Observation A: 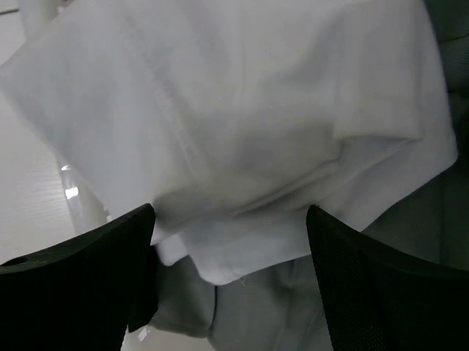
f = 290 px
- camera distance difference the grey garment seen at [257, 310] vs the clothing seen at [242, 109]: 5.7 cm.
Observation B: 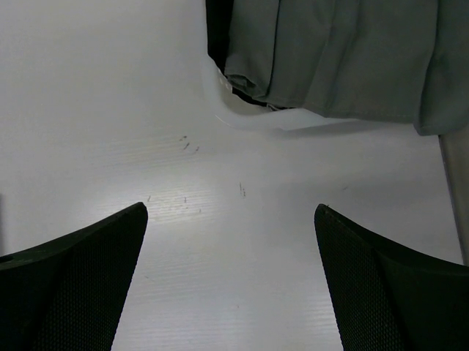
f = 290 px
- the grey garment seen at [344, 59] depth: 24.5 cm.
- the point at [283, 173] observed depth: 34.4 cm.
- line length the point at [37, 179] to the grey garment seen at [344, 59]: 39.7 cm.
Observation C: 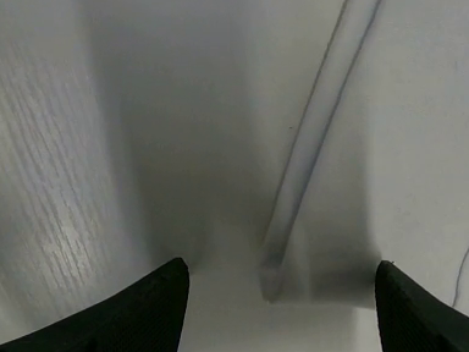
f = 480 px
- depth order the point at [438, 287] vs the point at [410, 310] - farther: The point at [438, 287].
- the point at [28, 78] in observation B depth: 38.8 cm.
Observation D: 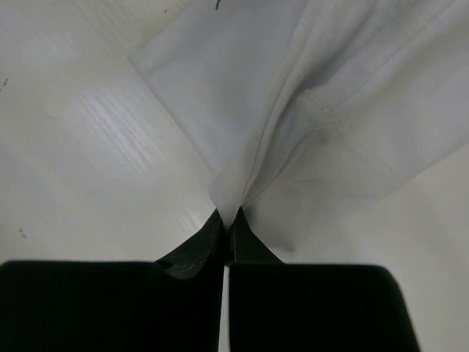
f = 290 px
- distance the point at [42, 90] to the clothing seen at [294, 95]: 17.7 cm.
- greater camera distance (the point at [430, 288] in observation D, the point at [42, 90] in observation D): The point at [430, 288] in observation D.
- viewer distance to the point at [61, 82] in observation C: 11.9 cm.
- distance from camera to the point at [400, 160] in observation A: 13.6 cm.
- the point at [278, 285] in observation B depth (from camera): 33.8 cm.
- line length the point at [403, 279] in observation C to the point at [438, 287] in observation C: 6.3 cm.
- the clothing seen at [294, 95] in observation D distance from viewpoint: 19.1 cm.
